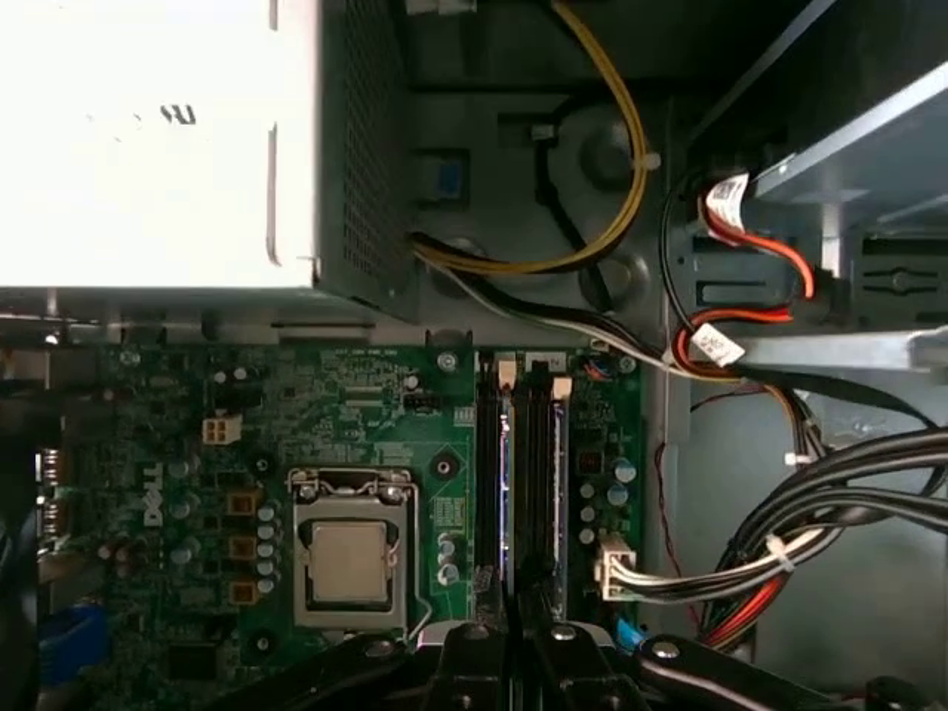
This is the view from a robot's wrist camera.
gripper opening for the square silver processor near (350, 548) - 3.1 centimetres.
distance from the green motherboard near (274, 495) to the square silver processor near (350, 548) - 3.8 centimetres.
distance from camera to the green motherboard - 24.0 centimetres.
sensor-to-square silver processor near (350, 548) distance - 23.6 centimetres.
